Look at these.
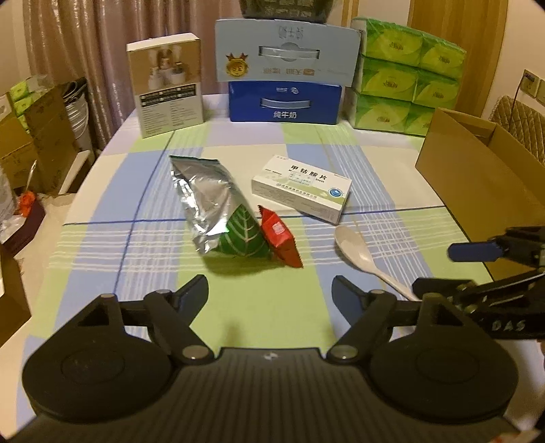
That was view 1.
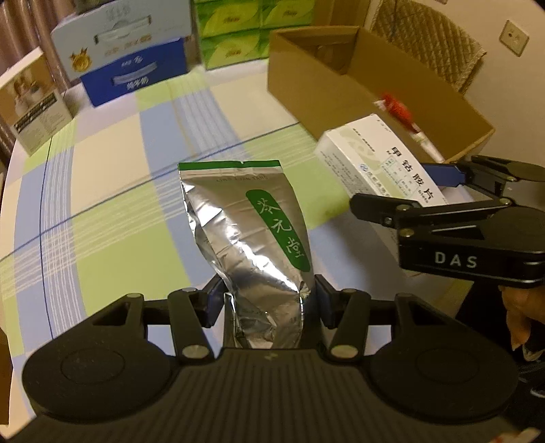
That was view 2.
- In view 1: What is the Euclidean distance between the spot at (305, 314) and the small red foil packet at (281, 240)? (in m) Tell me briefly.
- I get 0.076 m.
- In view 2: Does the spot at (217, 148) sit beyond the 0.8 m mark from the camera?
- No.
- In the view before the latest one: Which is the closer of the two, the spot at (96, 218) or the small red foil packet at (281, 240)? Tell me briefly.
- The small red foil packet at (281, 240).
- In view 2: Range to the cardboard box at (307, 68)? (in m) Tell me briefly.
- 0.309 m from the camera.
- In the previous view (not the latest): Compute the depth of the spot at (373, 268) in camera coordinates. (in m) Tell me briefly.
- About 0.266 m from the camera.
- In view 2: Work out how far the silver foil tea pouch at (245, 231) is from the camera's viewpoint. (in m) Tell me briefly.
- That's 0.135 m.
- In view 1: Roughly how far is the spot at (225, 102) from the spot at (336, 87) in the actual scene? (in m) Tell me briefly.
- Roughly 0.270 m in a straight line.
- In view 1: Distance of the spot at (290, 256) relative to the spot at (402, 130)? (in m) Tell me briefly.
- Somewhere around 0.446 m.
